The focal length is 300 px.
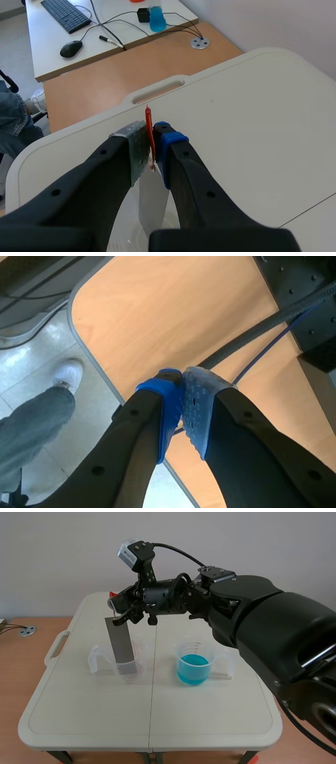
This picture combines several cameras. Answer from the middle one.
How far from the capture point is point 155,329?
388 millimetres

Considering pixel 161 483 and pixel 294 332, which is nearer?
pixel 294 332

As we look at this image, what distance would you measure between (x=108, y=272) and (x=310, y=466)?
0.344 metres

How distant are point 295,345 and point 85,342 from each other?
27.5cm

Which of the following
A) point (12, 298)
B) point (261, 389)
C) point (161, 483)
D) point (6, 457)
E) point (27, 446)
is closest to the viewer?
point (261, 389)

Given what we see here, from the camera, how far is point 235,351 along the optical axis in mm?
401

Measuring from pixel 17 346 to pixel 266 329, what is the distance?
1057 millimetres

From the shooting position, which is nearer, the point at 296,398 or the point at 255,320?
the point at 255,320

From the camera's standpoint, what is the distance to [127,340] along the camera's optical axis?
0.391 m

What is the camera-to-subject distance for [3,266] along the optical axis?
49.0cm

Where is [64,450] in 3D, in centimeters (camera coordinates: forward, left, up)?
(130.2, 44.7, -29.8)

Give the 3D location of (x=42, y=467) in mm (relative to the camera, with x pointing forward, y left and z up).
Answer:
(1325, 556, -380)

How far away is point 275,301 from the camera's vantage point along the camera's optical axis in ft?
1.253

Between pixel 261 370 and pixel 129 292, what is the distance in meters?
0.202

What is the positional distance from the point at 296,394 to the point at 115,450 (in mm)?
398

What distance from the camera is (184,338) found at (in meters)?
0.393

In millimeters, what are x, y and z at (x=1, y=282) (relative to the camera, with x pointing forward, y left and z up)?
(515, 296, 177)

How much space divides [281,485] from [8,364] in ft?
4.216

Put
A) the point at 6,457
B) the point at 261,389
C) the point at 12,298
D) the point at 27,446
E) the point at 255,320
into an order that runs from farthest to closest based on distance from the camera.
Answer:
1. the point at 27,446
2. the point at 6,457
3. the point at 12,298
4. the point at 261,389
5. the point at 255,320

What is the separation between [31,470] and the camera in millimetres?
1327

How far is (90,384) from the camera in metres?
1.210

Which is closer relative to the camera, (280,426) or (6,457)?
(280,426)

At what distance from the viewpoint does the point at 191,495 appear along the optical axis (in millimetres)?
470
